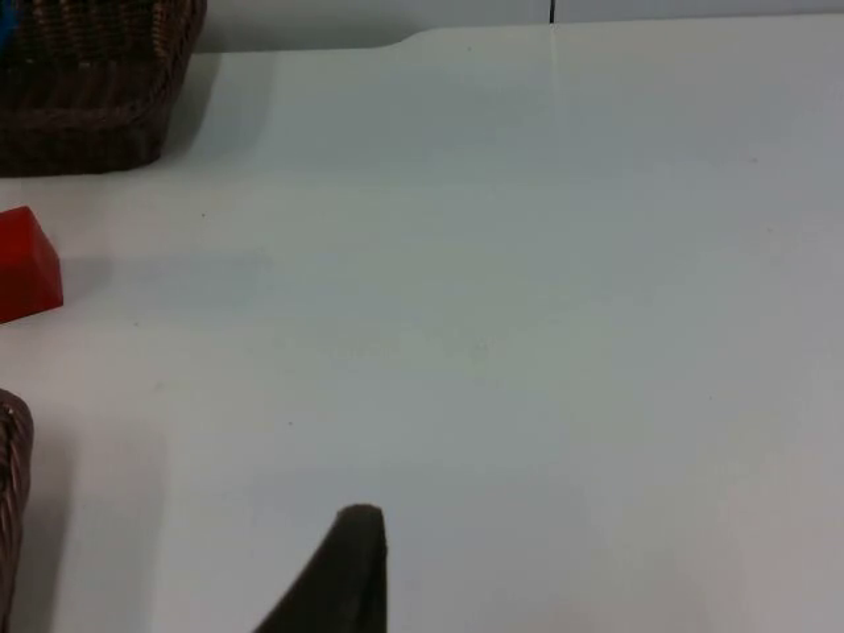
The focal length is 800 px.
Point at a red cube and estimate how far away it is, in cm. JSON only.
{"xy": [28, 263], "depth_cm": 50.1}
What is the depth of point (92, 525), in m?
0.432
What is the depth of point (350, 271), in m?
0.542
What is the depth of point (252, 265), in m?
0.551
